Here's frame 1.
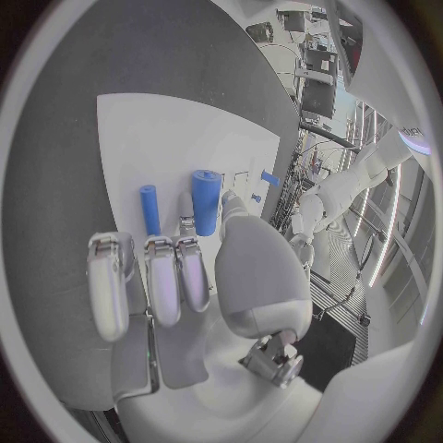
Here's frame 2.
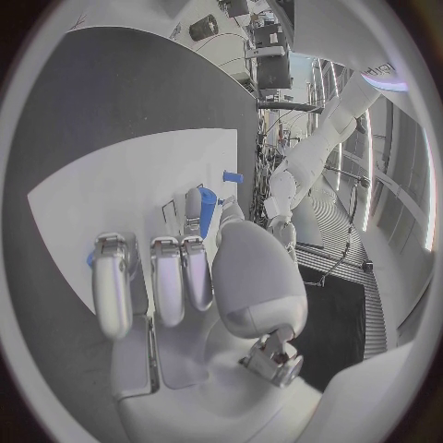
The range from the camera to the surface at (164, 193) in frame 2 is 146 millimeters.
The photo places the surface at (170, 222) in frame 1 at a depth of 140 millimeters.
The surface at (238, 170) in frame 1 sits 202 millimeters from the camera.
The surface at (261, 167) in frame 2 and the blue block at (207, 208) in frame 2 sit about 589 millimeters from each other.
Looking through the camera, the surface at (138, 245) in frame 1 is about 115 millimeters away.
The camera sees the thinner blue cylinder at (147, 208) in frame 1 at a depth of 98 millimeters.
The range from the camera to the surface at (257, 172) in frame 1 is 258 millimeters.
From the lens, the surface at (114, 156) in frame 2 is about 85 millimeters away.
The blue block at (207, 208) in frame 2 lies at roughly 171 millimeters from the camera.
